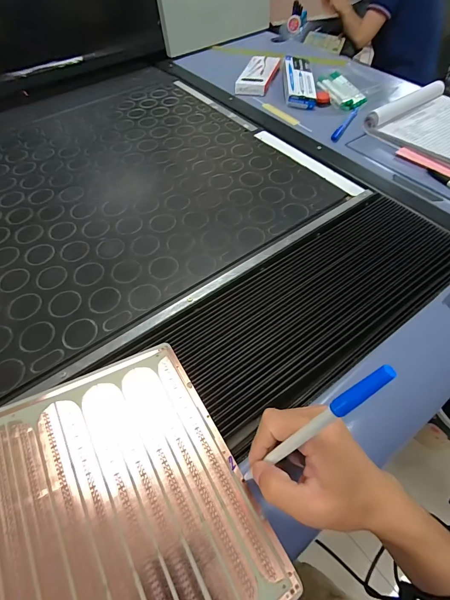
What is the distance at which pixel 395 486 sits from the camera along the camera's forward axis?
25.4 centimetres

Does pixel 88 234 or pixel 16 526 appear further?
pixel 88 234

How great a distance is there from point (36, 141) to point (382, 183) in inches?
27.26

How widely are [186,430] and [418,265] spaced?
354mm

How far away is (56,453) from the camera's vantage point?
264mm

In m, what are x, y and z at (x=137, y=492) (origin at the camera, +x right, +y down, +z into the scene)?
(-0.074, 0.162, 0.256)

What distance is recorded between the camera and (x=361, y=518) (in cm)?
22.3

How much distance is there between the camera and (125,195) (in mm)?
519

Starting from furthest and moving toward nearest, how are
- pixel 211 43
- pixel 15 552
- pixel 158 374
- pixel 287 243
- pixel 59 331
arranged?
pixel 211 43
pixel 287 243
pixel 59 331
pixel 158 374
pixel 15 552

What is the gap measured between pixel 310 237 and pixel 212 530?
0.368 meters

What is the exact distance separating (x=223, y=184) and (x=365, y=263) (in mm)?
271

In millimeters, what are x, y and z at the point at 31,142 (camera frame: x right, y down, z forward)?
(-408, -332, 643)

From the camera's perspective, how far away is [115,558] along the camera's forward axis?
0.228 meters

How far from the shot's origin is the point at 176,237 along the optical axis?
45.8 centimetres

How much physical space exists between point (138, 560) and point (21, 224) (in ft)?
1.606

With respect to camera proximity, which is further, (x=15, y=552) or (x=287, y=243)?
(x=287, y=243)

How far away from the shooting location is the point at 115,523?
241 millimetres

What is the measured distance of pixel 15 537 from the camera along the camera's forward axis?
0.742 ft

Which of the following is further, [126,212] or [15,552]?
[126,212]

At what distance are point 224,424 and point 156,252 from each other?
0.256 meters

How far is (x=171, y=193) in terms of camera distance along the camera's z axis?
1.675 ft

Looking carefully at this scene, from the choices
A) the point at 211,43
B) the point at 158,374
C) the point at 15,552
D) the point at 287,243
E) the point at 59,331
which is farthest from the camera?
the point at 211,43

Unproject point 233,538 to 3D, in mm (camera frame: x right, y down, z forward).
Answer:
(7, 194, 247)
